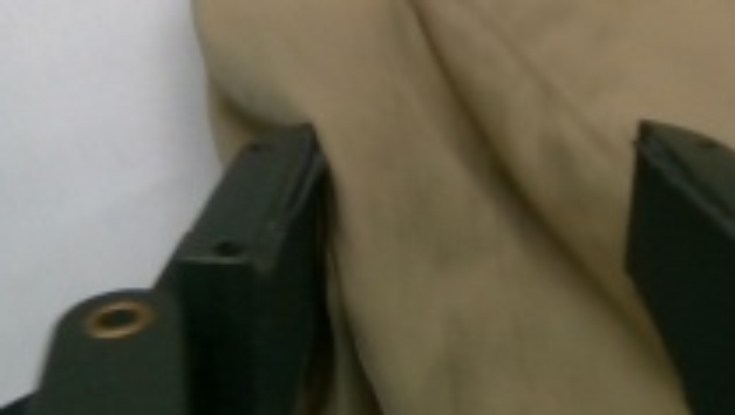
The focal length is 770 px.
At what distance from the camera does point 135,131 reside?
0.154 meters

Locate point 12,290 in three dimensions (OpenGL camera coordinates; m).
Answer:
(-0.062, -0.014, -0.138)

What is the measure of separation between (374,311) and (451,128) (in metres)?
0.051

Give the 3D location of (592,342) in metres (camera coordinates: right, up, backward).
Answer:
(0.032, -0.019, -0.108)

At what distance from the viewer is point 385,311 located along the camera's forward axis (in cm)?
9.9

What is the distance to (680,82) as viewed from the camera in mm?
148

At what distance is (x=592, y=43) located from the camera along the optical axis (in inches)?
6.13

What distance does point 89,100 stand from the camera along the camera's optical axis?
0.158 metres

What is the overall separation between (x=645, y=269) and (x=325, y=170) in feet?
0.136

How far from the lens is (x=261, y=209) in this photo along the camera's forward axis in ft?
0.267

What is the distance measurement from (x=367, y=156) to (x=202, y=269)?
46 millimetres

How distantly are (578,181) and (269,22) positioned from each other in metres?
0.062

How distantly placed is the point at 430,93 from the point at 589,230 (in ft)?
0.133

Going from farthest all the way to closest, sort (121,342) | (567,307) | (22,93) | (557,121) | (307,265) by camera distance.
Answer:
1. (22,93)
2. (557,121)
3. (567,307)
4. (307,265)
5. (121,342)

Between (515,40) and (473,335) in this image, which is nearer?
(473,335)

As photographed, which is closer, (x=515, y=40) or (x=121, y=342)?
(x=121, y=342)

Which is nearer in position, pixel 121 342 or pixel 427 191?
pixel 121 342

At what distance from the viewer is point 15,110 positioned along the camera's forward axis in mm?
157

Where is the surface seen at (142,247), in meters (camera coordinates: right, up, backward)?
(-0.041, -0.007, -0.141)

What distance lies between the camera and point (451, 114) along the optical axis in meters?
0.142

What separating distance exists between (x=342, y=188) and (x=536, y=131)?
48 mm

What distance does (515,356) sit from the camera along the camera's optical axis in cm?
10.5

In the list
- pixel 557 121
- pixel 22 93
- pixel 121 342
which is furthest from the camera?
pixel 22 93
